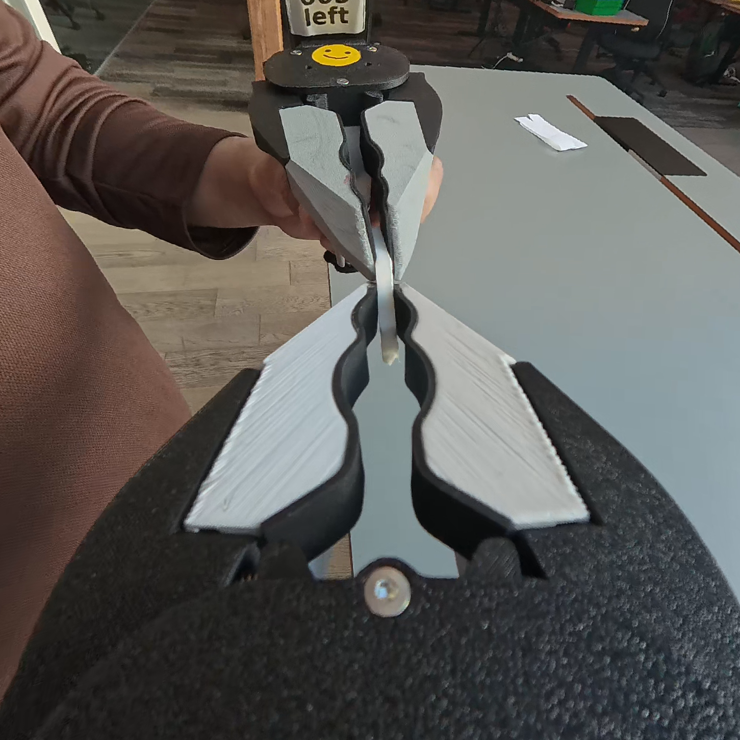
The point at (634, 255) is how far from the camera? No need to be exact. Write numbers in words.
fifty-three centimetres
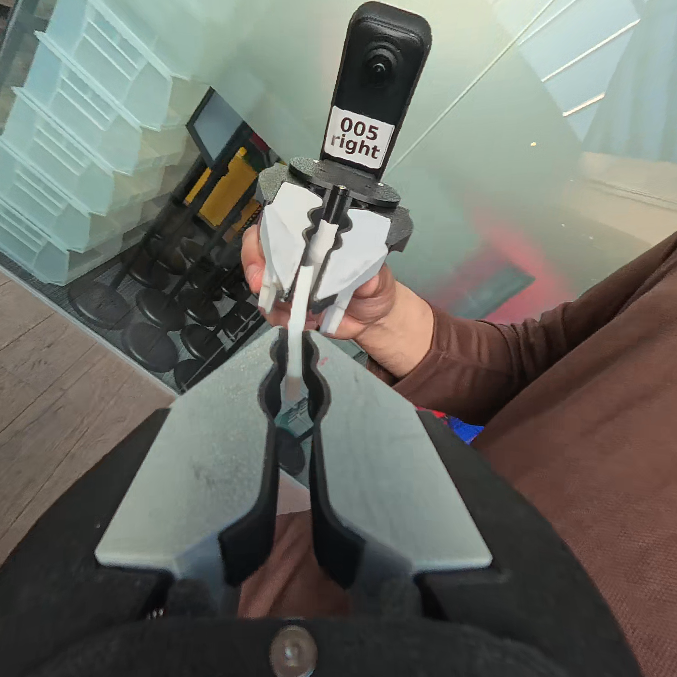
The point at (561, 237) is how far from the camera? No need to be exact. Write numbers in words.
one hundred twenty-six centimetres
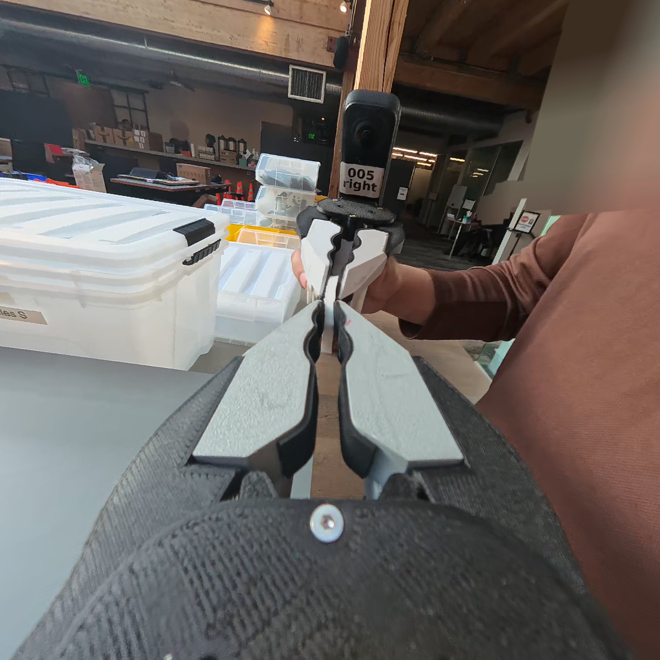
The point at (298, 422) is how far from the camera? No need to be exact. Write numbers in words.
seven centimetres
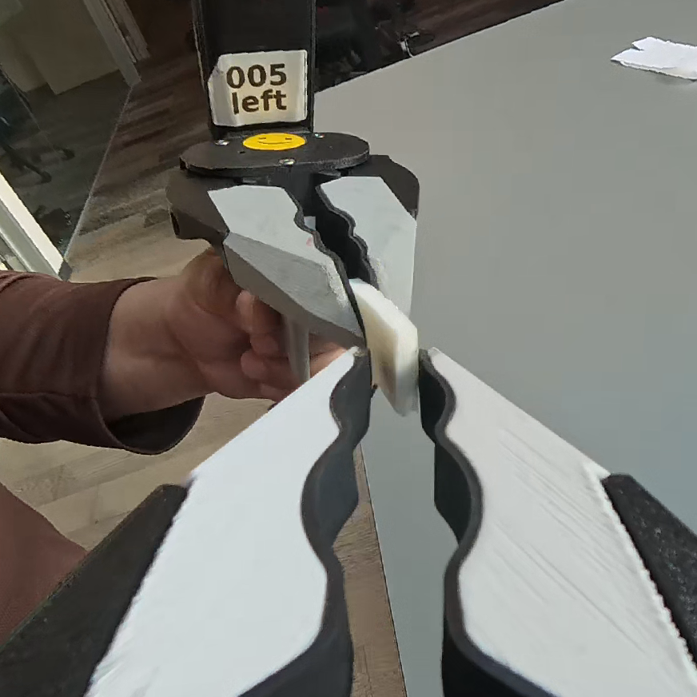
The point at (479, 334) is how far from the camera? No need to be exact. Write numbers in words.
forty-nine centimetres
